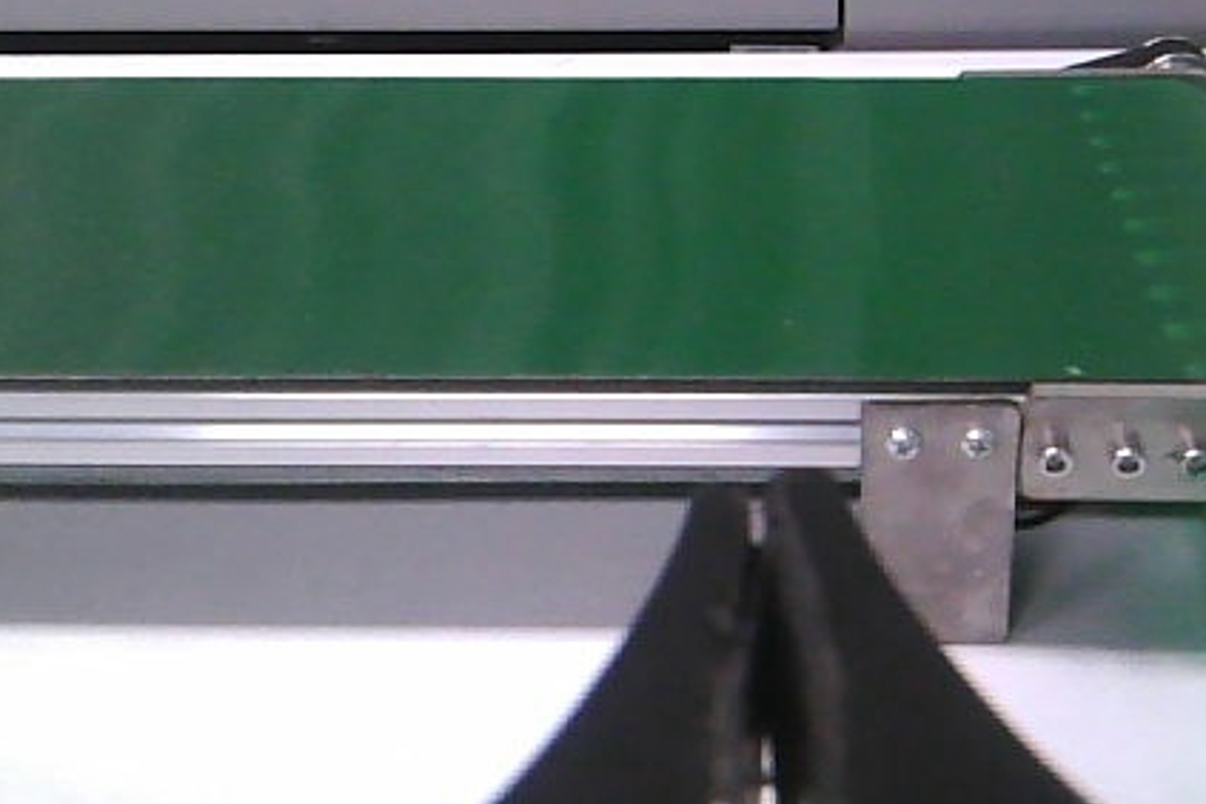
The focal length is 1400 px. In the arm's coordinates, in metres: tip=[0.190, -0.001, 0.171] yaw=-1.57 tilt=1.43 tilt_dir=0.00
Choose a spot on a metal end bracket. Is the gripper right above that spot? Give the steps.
Metal end bracket: at (1136, 457)
Spot straight below the gripper: below the image
Gap right in the image ≈ 0.074 m
Gap up in the image ≈ 0.143 m
Image right, in the arm's axes = (cos(yaw), sin(yaw)) = (cos(-1.57), sin(-1.57)) = (0.001, -1.000)
Image up, in the arm's axes = (-sin(yaw), cos(yaw)) = (1.000, 0.001)
Move = gap right * image right + gap up * image up = 0.074 * (0.001, -1.000) + 0.143 * (1.000, 0.001) = (0.143, -0.074) m
Target = tip + move = (0.190, -0.001) + (0.143, -0.074) = (0.333, -0.075) m
Distance to move = sqrt(0.143^2 + (-0.074)^2) = 0.161 m
Lined up (within 0.02 m)? 0.161 >= 0.02, so no
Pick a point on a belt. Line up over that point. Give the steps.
Belt: at (537, 220)
Spot straight below the gripper: below the image
Gap right in the image ≈ -0.059 m
Gap up in the image ≈ 0.218 m
Image right, in the arm's axes = (cos(yaw), sin(yaw)) = (cos(-1.57), sin(-1.57)) = (0.001, -1.000)
Image up, in the arm's axes = (-sin(yaw), cos(yaw)) = (1.000, 0.001)
Move = gap right * image right + gap up * image up = -0.059 * (0.001, -1.000) + 0.218 * (1.000, 0.001) = (0.218, 0.059) m
Target = tip + move = (0.190, -0.001) + (0.218, 0.059) = (0.408, 0.058) m
Distance to move = sqrt(0.218^2 + 0.059^2) = 0.226 m
Lined up to begin with (within 0.02 m)? 0.226 >= 0.02, so no
